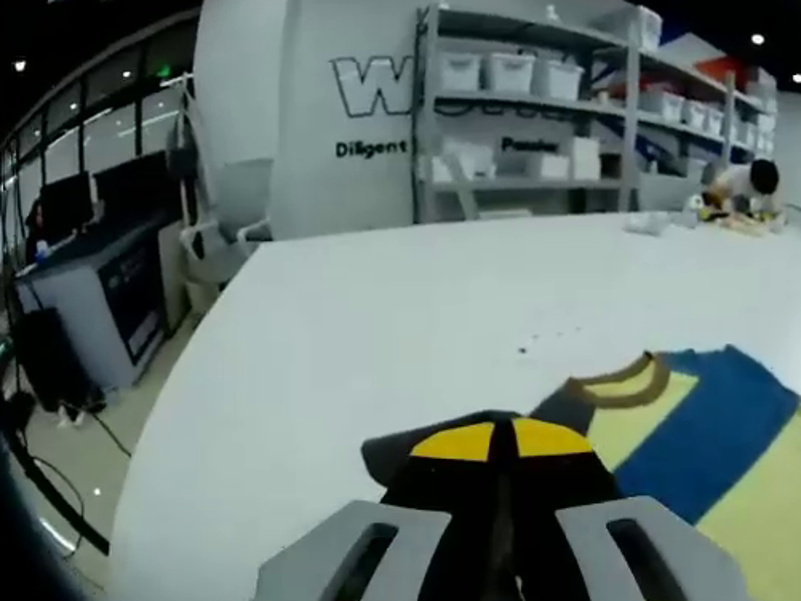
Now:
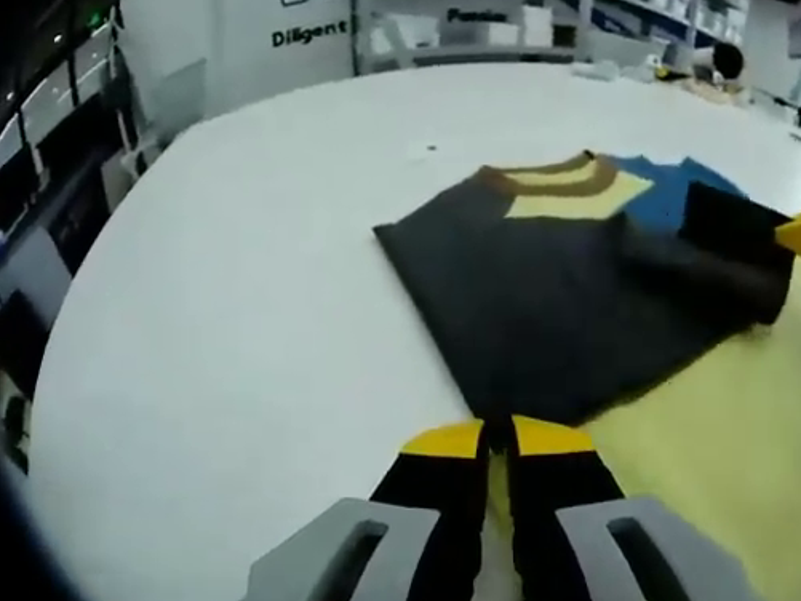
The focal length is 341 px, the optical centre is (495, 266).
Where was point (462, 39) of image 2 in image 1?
[516, 170]
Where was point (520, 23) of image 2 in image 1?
[570, 155]
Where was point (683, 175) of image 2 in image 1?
[723, 364]
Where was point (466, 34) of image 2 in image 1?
[519, 165]
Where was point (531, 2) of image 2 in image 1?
[580, 132]
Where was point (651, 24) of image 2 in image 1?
[689, 143]
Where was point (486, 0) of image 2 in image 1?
[537, 128]
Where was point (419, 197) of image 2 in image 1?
[520, 405]
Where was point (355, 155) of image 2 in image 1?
[454, 347]
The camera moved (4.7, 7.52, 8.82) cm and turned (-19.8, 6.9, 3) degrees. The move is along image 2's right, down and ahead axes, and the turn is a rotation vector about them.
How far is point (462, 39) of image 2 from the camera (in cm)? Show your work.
In image 1: (516, 170)
Lens distortion: too large to triangulate
Estimated depth ≈ 219.6 cm
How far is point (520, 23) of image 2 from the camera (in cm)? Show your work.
In image 1: (570, 155)
Lens distortion: too large to triangulate
Estimated depth ≈ 189.2 cm
